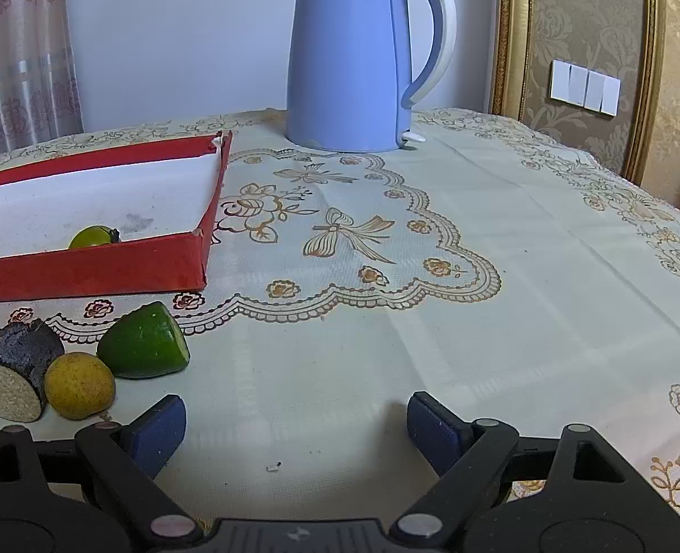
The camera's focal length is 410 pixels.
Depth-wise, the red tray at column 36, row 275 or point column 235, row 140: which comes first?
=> The red tray at column 36, row 275.
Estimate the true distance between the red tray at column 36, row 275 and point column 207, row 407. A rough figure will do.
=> 13 cm.
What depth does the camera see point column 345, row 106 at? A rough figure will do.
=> 43 cm.
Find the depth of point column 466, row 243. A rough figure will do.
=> 28 cm.
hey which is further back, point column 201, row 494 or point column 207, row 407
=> Point column 207, row 407.
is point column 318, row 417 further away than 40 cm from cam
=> No.
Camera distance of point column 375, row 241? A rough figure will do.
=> 27 cm.
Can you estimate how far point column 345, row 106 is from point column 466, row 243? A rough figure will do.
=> 23 cm.
